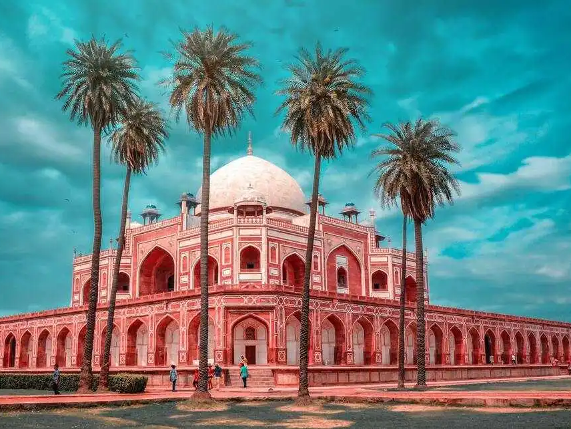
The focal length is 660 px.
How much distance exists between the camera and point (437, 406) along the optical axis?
67.6 feet

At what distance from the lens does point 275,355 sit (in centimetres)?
3941

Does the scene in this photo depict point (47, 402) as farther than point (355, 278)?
No

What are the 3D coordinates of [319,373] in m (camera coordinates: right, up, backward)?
(1.78, -8.44, -34.91)

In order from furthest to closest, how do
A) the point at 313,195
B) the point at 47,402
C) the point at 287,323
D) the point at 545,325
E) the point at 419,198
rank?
the point at 545,325 > the point at 287,323 > the point at 419,198 > the point at 313,195 > the point at 47,402

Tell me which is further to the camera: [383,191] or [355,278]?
[355,278]

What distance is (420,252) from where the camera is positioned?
109ft

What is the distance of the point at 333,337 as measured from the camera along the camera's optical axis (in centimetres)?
4498

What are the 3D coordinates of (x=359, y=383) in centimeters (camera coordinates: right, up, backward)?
(421, -956, -3745)

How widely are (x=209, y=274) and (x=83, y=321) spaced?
10.5 metres

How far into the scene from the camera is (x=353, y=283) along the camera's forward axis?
57279 mm

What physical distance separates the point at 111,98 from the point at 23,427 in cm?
1729

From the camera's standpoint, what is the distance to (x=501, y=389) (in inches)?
1140

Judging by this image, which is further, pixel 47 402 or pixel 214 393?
pixel 214 393

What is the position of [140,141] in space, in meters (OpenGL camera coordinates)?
(-7.06, 3.53, -31.70)

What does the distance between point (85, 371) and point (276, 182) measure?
112ft

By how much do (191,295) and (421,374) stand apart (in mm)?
16870

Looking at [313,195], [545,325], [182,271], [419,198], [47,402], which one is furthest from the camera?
[545,325]

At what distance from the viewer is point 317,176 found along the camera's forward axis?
87.7 feet

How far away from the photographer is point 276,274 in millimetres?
50043

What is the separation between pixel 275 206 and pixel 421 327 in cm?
2714

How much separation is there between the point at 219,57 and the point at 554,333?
181 ft

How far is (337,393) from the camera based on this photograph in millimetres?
27374
